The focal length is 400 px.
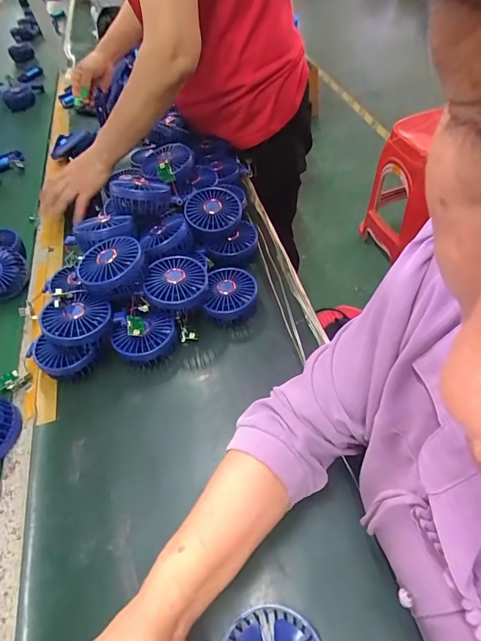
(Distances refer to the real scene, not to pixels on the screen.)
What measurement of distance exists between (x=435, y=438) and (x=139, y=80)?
616 mm

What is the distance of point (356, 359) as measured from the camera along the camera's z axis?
31.0 centimetres

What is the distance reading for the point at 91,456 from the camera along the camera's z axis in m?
0.479

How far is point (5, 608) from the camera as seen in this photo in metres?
0.386

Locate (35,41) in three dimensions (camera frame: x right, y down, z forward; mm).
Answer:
(-638, -868, 1251)

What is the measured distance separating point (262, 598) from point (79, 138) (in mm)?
938

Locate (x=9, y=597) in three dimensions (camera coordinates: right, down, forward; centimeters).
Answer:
(-22.5, 27.0, 39.2)

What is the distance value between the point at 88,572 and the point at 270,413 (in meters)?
0.244

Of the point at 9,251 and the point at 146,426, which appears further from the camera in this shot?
the point at 9,251

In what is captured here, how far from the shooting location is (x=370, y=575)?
38.3 cm

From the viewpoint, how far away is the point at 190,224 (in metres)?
0.603

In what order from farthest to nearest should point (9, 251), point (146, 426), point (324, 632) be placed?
1. point (9, 251)
2. point (146, 426)
3. point (324, 632)

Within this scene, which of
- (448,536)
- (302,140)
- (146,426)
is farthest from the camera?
(302,140)

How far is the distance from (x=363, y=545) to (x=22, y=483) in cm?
38.2

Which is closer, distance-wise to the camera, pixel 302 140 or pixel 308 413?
pixel 308 413

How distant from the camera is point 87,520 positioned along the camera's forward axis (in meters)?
0.434

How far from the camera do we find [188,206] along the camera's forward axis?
62.1 centimetres

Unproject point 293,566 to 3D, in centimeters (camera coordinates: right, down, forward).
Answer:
(5.2, 24.3, 39.5)

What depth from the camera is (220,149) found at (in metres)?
0.819

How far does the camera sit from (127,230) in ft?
1.843

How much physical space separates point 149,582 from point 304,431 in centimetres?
17.4

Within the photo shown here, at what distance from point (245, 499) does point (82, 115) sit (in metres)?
0.976

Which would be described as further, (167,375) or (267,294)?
(267,294)
